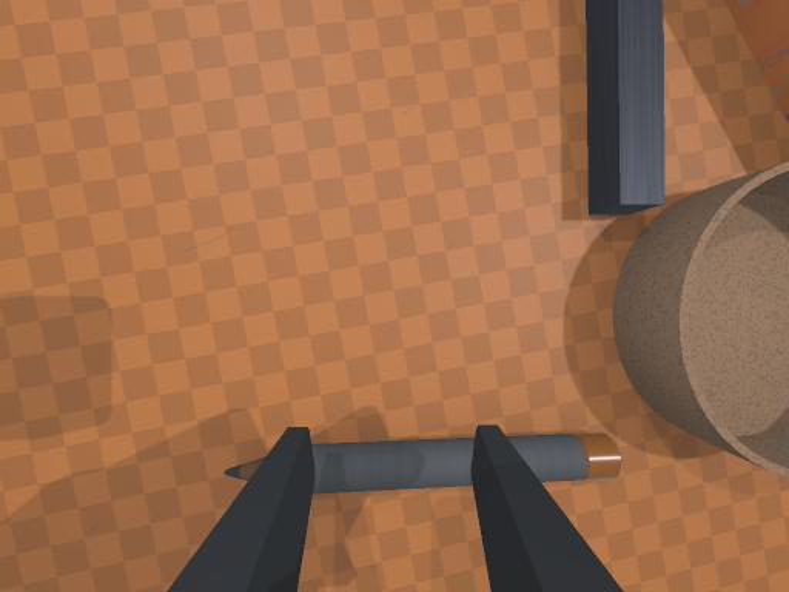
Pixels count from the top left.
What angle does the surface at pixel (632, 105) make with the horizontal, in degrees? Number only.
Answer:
0
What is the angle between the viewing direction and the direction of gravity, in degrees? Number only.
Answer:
5
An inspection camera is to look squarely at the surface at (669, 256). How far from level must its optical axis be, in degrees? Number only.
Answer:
1
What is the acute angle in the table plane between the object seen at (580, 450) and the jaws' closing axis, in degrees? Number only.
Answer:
0
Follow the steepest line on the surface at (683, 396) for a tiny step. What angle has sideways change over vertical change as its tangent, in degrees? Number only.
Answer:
0
